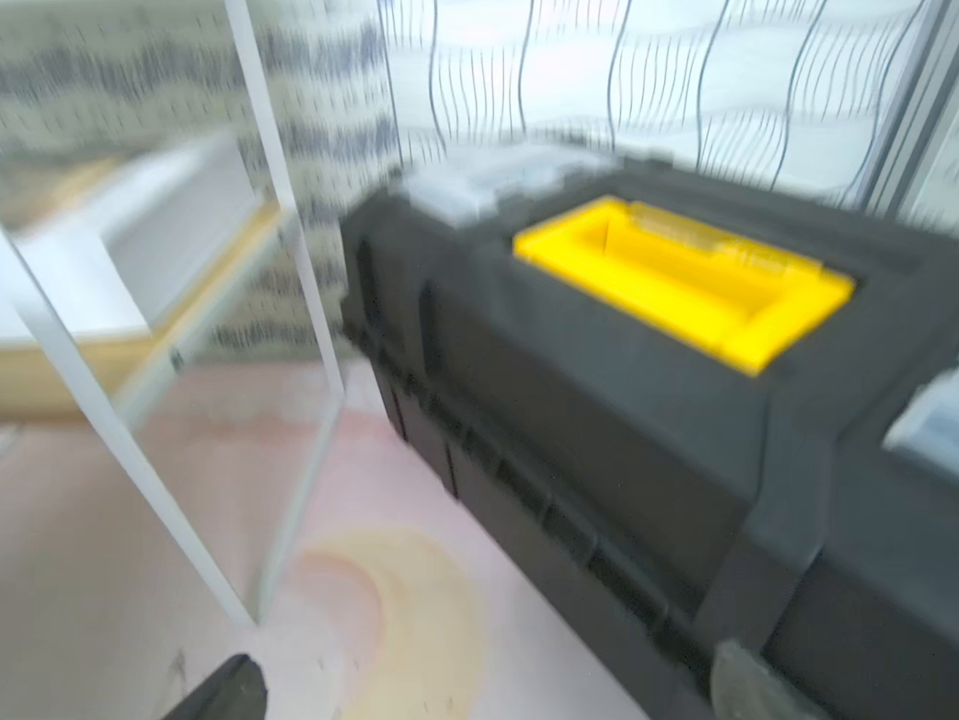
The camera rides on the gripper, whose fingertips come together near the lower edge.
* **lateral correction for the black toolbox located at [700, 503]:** right
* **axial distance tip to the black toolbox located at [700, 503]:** 5.6 cm
